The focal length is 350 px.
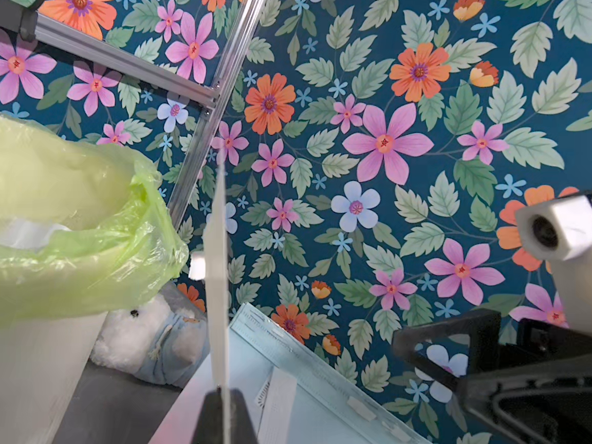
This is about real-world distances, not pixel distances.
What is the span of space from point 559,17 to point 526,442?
589mm

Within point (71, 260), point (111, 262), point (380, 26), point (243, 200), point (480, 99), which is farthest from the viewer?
point (243, 200)

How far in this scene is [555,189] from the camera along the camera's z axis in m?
0.587

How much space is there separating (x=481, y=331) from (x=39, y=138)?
0.442 metres

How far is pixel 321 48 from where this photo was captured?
0.695 m

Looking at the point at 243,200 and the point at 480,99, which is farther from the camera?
the point at 243,200

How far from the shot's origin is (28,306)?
0.164 m

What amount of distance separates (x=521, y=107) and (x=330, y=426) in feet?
1.743

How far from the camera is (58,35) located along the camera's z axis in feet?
1.324

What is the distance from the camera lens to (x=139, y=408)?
0.467 m

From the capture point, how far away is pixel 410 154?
2.142 feet

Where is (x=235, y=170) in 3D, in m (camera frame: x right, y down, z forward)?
(-0.148, -0.112, 0.790)

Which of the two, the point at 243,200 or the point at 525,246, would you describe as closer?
the point at 525,246

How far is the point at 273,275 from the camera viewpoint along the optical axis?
0.770m

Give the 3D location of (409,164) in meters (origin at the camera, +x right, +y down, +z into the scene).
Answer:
(0.190, -0.096, 0.655)

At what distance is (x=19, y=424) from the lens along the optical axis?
0.227m

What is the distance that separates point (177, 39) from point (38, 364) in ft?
1.892
